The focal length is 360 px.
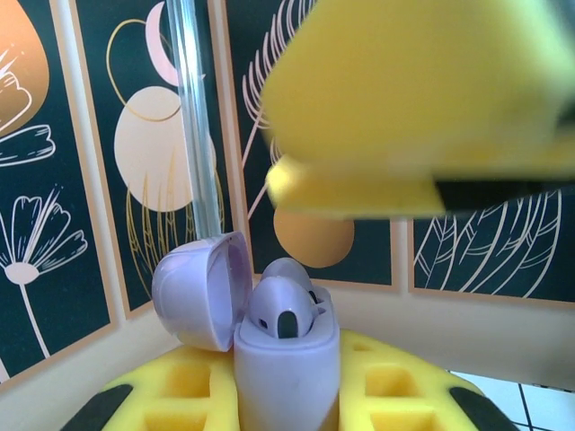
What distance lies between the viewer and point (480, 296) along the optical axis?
24.36 inches

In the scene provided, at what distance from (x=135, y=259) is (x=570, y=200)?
0.734 meters

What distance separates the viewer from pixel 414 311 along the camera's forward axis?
673 mm

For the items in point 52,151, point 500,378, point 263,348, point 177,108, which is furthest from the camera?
point 177,108

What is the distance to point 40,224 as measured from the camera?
1.672 feet

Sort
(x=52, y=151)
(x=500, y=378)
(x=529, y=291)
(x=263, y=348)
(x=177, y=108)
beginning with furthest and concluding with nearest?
(x=177, y=108) > (x=500, y=378) > (x=529, y=291) > (x=52, y=151) > (x=263, y=348)

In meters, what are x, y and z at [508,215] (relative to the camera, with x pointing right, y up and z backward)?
(0.363, 0.003, -0.575)

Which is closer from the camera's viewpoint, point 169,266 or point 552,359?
point 169,266

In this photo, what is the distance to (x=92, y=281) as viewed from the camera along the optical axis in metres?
0.584

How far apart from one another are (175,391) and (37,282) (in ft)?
1.826

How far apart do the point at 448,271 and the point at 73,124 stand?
0.676m

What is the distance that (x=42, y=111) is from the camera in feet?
1.674

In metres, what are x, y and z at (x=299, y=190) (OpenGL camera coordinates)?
(0.005, 0.009, -0.117)

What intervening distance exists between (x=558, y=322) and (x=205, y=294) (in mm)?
706

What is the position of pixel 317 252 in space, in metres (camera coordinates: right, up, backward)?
(0.066, -0.073, -0.740)

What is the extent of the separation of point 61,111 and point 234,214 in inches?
15.19

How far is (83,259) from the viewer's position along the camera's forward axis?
56.9 cm

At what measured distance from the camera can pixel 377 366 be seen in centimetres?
6.9

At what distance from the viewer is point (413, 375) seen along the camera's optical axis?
0.215ft

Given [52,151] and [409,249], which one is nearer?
[52,151]

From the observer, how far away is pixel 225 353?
2.85 inches

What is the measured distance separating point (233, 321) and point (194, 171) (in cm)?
76.0

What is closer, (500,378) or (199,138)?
(500,378)
